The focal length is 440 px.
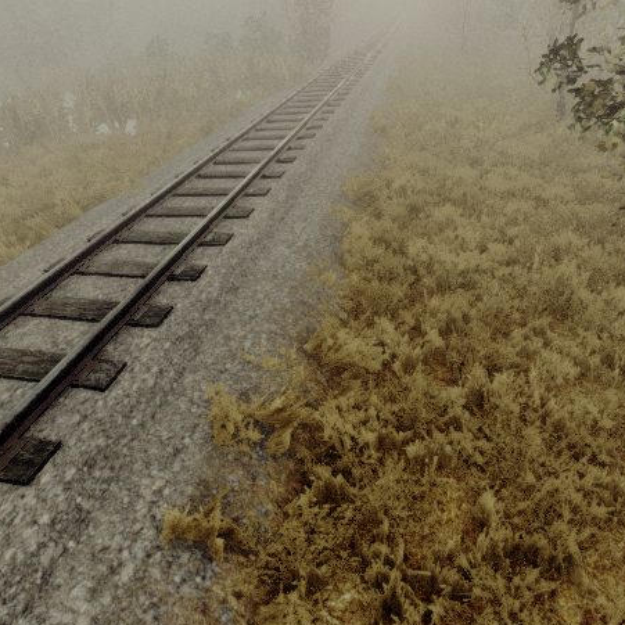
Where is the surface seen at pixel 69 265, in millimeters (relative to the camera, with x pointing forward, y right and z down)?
(6438, -3568, -712)

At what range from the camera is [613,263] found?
19.7ft

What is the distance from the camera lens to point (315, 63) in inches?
1058

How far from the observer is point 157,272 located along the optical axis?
19.4ft

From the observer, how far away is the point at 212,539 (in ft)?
10.9

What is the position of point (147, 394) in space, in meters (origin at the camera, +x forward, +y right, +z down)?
(4.48, -1.66, 0.81)

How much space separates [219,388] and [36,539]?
168 centimetres

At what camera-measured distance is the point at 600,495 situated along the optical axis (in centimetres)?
351

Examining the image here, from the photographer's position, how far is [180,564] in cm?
327

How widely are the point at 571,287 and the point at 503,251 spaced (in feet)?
3.84

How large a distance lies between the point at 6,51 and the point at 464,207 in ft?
113

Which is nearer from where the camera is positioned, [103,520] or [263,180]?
[103,520]

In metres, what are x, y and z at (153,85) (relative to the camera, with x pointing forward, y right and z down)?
(17.61, -6.55, -9.38)

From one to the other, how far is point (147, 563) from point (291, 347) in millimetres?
2560

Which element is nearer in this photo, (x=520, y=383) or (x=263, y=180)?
(x=520, y=383)

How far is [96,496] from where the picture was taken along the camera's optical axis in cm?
367

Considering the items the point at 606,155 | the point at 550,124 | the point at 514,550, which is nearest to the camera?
the point at 514,550

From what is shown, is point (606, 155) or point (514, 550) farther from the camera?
point (606, 155)

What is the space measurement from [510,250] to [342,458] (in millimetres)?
4318

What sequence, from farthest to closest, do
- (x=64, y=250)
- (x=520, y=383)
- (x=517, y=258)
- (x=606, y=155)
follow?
(x=606, y=155), (x=64, y=250), (x=517, y=258), (x=520, y=383)

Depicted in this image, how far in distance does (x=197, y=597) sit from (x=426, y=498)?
2027mm

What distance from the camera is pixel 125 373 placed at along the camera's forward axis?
15.3 ft
